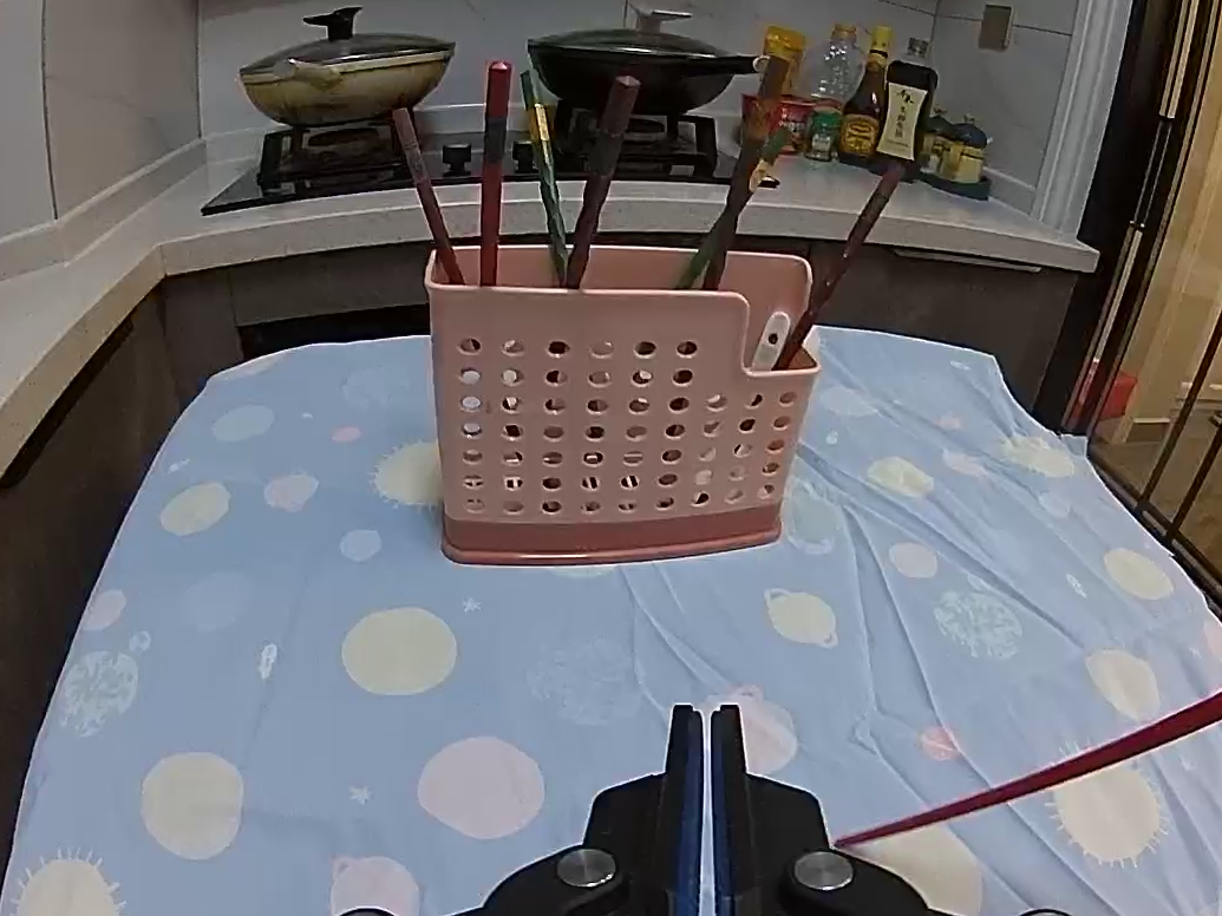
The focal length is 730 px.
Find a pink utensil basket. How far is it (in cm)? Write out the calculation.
Location: (602, 421)
Opposite edges: (436, 407), (809, 399)
Span in pixels = sqrt((809 - 436)**2 + (407 - 399)**2) = 373 px
Real span ~ 17.8 cm
Depth = focal length * real span / span in pixels = 730 * 17.8 / 373 = 34.8 cm
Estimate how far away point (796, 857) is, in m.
0.079
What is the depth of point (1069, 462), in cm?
53.0
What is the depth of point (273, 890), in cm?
20.5
